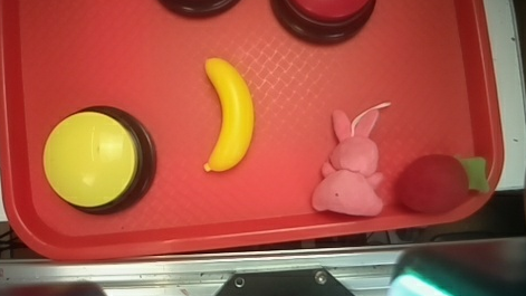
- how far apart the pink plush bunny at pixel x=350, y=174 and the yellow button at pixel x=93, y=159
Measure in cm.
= 19
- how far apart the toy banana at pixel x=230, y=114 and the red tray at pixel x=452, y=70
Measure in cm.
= 19
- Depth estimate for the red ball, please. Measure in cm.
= 27
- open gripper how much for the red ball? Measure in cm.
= 6
